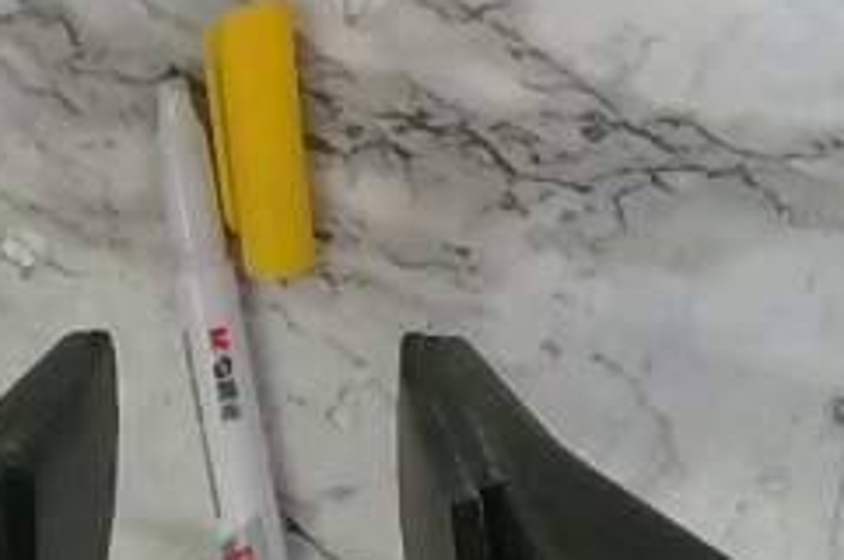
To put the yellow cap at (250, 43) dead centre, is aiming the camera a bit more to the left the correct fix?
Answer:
Yes.
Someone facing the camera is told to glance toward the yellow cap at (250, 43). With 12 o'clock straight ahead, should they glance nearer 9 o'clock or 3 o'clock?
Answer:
3 o'clock.
